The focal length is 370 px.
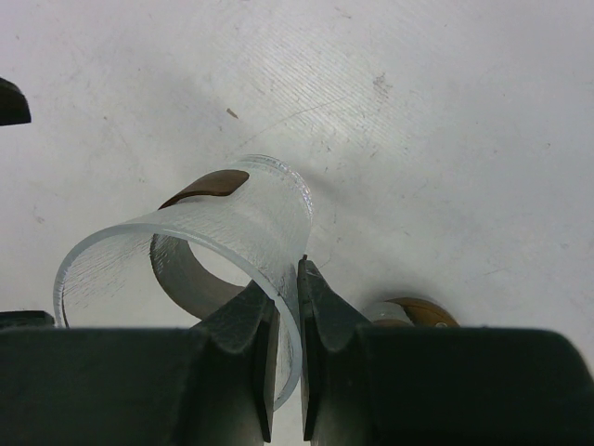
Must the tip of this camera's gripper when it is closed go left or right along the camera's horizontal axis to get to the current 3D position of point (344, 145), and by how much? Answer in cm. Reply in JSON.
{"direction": "right", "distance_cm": 4.6}

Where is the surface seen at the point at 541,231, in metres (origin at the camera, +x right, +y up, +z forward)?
(0.206, -0.008, 0.302)

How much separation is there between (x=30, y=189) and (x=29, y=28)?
0.495ft

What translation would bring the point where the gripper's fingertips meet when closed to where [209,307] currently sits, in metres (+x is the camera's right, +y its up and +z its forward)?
(-0.036, -0.020, 0.016)

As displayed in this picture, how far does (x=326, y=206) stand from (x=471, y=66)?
16.1 centimetres

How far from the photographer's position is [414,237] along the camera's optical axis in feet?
1.047

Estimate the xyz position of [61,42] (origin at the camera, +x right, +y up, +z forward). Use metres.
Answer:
(-0.215, 0.165, 0.332)

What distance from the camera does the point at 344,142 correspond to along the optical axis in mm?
313

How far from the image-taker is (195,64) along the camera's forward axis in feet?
1.045

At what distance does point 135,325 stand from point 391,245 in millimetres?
233

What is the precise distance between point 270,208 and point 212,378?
0.113 meters

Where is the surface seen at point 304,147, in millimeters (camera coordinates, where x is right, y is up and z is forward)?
(9, 65, 318)

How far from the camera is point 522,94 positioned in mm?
285

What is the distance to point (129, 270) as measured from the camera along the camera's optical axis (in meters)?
0.141

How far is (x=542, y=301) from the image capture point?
12.31 inches

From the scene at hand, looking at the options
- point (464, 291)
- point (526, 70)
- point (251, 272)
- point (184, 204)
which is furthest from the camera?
point (464, 291)

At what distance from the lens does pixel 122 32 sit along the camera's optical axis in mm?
323

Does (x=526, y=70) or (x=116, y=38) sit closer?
(x=526, y=70)

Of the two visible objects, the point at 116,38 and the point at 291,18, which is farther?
the point at 116,38

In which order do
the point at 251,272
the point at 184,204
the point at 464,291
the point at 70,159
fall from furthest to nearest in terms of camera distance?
the point at 70,159, the point at 464,291, the point at 184,204, the point at 251,272

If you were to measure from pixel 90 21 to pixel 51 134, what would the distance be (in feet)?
0.367

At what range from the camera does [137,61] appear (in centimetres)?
32.6

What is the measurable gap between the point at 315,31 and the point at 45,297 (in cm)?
38.4

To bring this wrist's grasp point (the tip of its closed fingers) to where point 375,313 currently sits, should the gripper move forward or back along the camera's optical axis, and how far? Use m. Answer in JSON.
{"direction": "forward", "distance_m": 0.148}

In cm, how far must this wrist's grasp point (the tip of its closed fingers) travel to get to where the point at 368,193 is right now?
18.6

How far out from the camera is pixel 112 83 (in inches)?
13.11

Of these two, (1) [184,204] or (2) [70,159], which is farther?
(2) [70,159]
